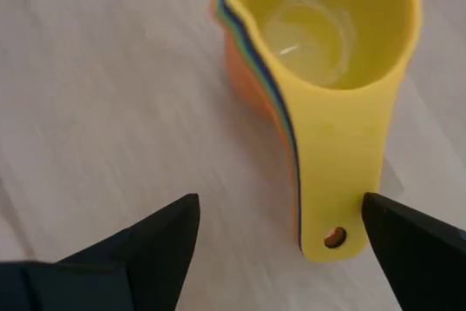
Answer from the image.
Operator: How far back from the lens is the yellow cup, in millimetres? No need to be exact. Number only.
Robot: 136
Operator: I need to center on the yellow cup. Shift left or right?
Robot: right
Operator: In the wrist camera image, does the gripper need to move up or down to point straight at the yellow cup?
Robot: up
